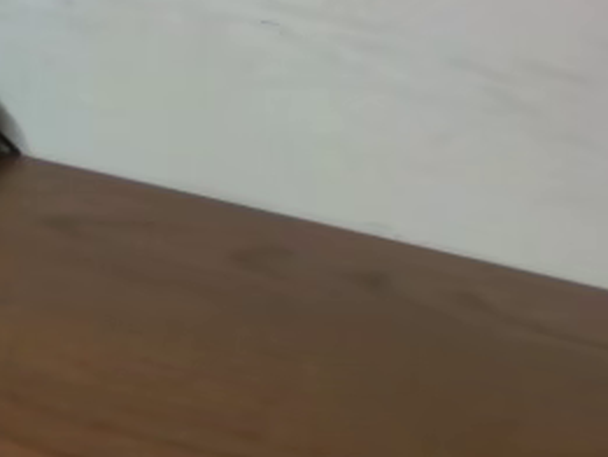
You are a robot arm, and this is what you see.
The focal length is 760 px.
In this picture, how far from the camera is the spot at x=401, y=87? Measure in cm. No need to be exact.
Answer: Approx. 59 centimetres
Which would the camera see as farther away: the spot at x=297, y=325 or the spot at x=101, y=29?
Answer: The spot at x=101, y=29
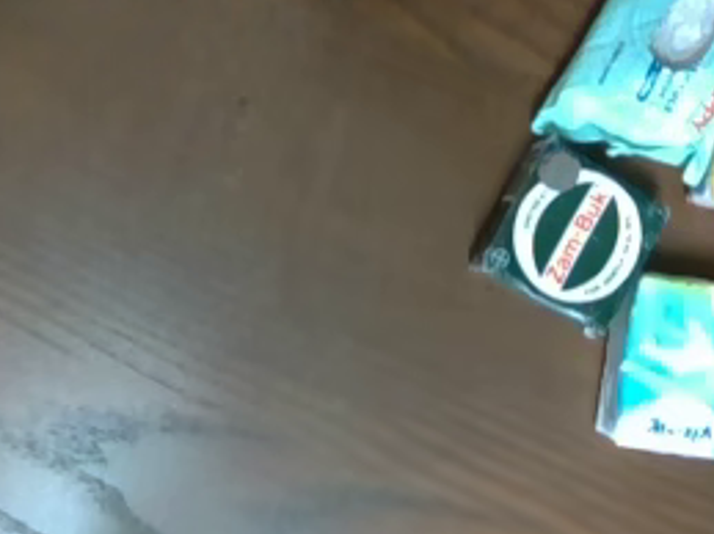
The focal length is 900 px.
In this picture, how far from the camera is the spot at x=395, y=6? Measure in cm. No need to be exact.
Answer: Approx. 38 centimetres
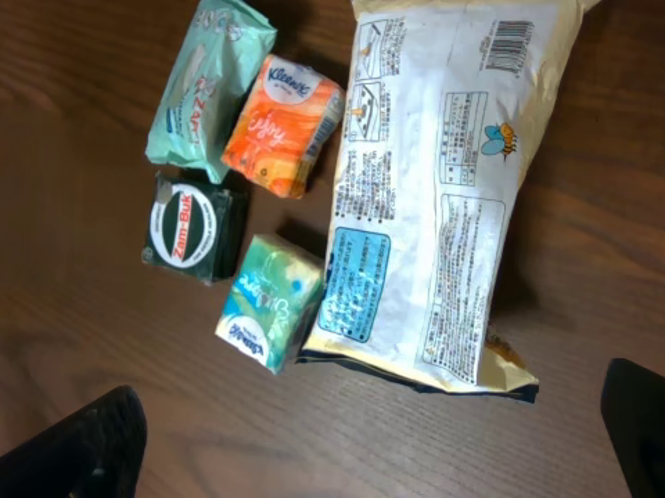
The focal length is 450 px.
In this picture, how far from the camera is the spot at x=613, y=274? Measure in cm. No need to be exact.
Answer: Approx. 23 centimetres
